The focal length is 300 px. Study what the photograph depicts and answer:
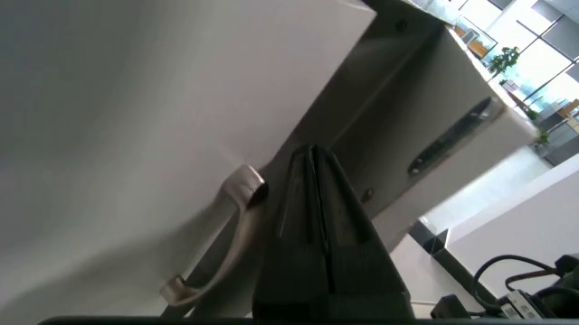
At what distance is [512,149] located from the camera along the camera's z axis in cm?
8.0

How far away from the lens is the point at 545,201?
117.3cm

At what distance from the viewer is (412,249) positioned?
1.499 m

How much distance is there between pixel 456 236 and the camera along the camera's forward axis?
4.757 feet

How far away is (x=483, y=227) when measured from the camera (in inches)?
53.05

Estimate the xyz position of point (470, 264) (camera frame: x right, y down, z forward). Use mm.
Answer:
(853, 463, 1374)

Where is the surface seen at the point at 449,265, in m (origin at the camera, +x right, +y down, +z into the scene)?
(0.779, 0.484, 1.427)

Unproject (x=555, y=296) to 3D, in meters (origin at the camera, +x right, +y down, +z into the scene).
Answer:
(0.247, 0.121, 0.272)

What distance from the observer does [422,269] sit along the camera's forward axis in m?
1.398

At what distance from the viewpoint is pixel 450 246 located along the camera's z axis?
4.738 feet

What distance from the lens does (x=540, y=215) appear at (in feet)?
3.903

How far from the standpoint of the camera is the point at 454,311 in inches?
12.23
